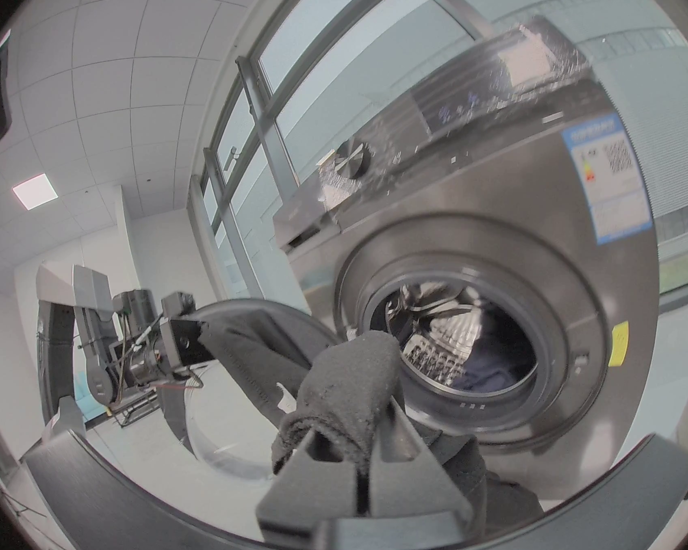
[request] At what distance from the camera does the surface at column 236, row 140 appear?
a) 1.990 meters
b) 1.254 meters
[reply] a)
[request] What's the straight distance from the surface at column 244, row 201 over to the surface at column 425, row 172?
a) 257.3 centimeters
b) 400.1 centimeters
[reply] a)
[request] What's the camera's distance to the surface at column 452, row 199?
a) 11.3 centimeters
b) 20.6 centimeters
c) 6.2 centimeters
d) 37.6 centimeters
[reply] b)
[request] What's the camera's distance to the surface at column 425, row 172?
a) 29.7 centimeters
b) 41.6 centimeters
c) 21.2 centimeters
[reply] c)
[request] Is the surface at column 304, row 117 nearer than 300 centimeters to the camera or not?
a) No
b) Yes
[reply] b)
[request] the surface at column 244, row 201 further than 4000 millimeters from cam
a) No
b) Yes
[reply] a)
